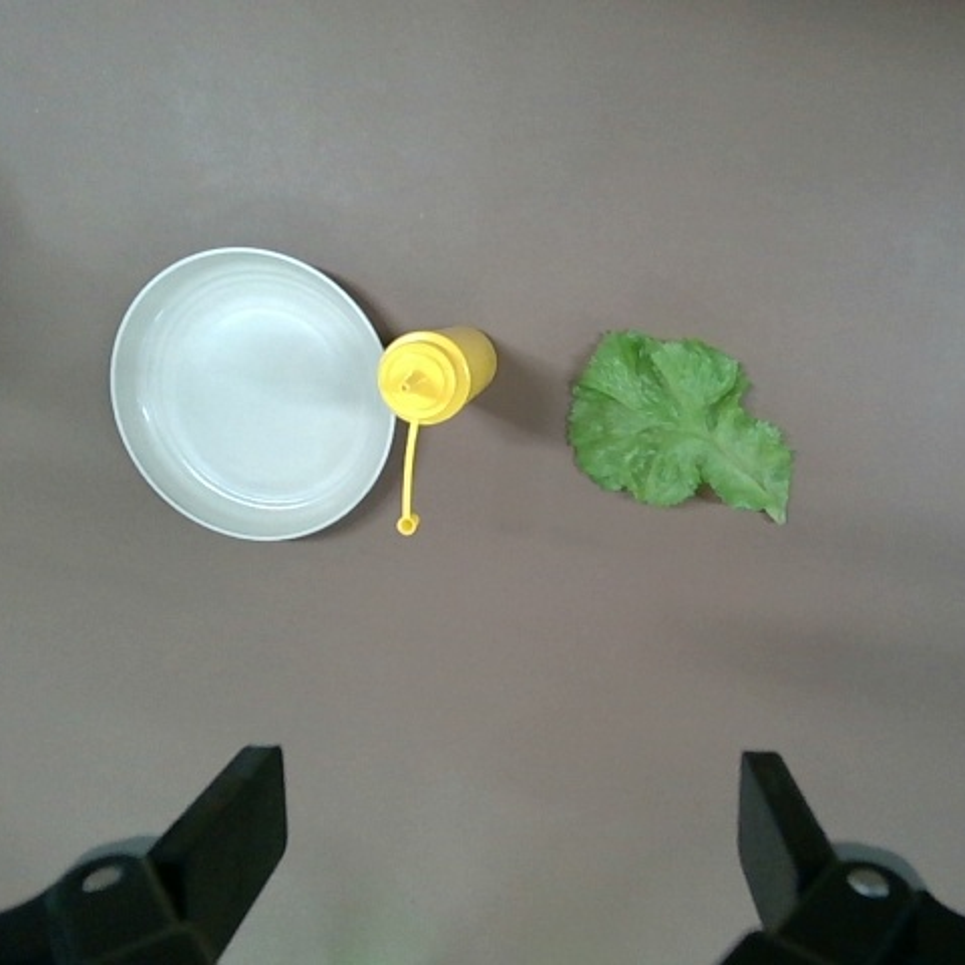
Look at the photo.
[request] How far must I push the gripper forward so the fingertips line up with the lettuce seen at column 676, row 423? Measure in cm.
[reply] The lettuce seen at column 676, row 423: 36.7 centimeters.
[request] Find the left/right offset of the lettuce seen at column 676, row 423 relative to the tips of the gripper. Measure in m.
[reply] Estimate: 0.085 meters right.
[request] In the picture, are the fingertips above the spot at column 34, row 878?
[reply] Yes.
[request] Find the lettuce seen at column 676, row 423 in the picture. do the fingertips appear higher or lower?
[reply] In the picture, the fingertips appear lower than the lettuce seen at column 676, row 423.
